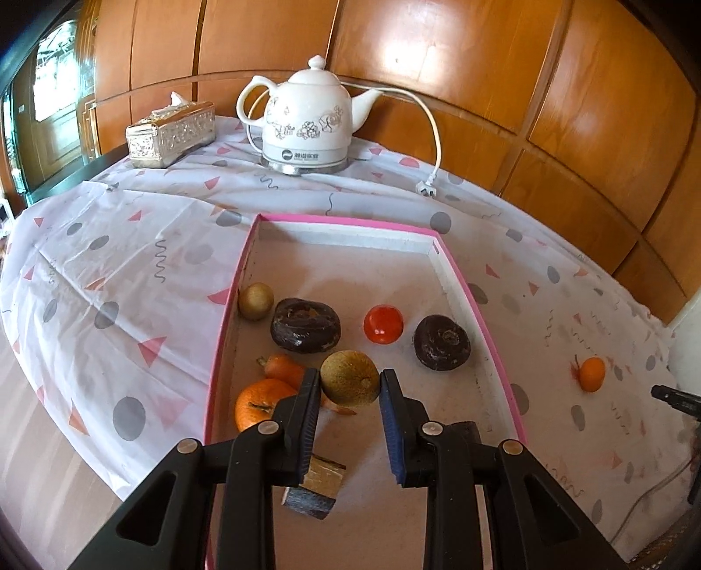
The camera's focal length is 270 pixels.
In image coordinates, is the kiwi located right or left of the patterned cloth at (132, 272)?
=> Right
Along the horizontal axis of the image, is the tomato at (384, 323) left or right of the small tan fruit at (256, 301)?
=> Right
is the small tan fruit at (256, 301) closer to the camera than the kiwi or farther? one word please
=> Farther
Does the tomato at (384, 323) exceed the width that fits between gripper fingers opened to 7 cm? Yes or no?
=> No
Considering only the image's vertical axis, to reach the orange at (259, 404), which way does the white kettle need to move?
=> Down
